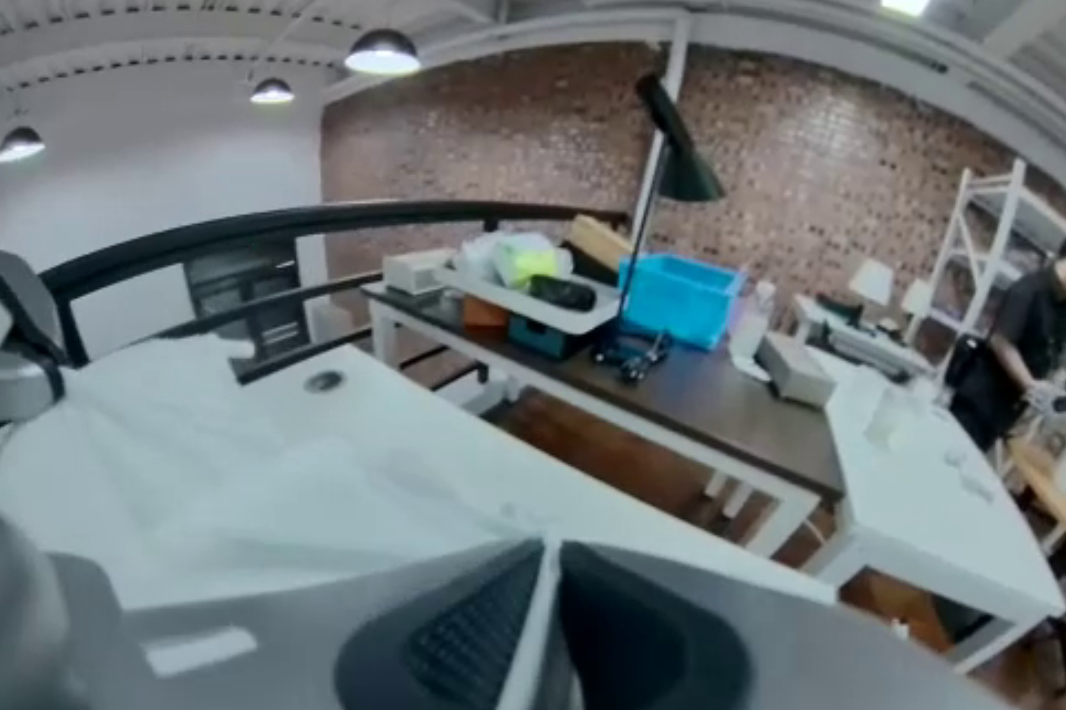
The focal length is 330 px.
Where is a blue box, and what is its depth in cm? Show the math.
Location: (688, 299)
Endpoints: (630, 288), (733, 312)
Size in pixels = √((733 − 630)² + (312 − 288)²) = 106 px
Physical size ≈ 26.2 cm
Depth = focal length × physical size ÷ size in pixels = 330 × 26.2 ÷ 106 = 81.6 cm
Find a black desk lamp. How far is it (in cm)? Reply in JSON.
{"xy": [684, 178], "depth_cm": 52.3}
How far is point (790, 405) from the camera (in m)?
0.589
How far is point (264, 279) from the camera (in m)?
4.560
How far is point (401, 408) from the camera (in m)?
0.434
